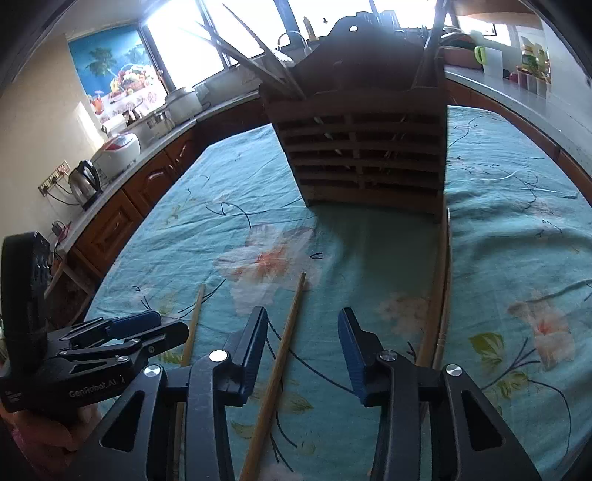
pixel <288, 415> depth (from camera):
11.4 centimeters
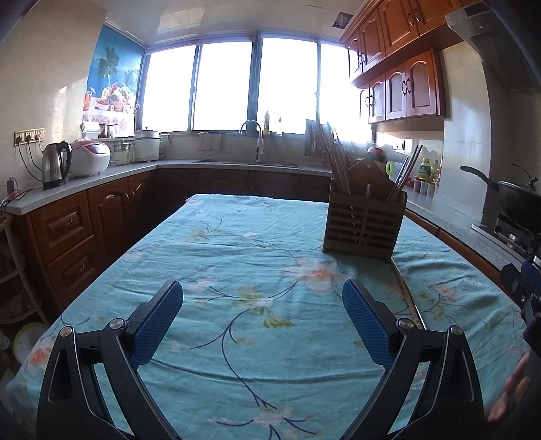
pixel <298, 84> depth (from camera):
180.3 centimeters
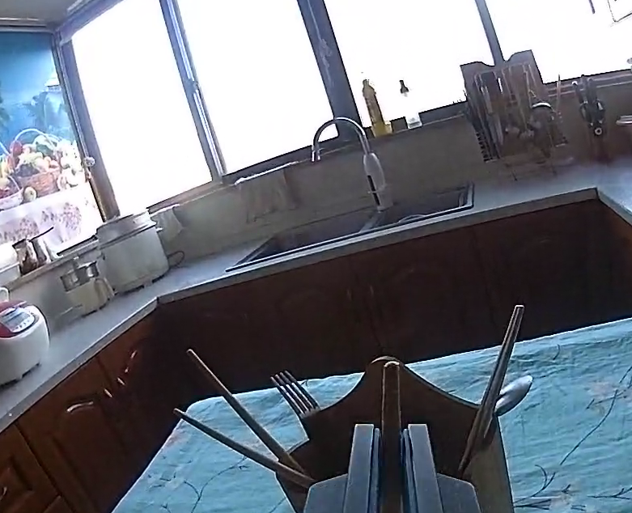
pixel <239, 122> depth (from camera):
222.1 centimeters
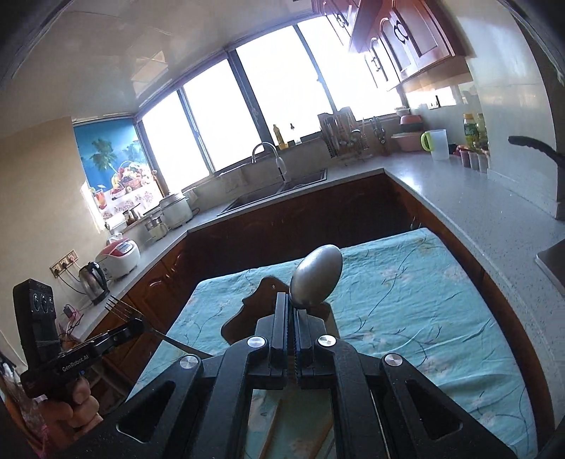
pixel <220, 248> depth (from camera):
156.1 centimeters
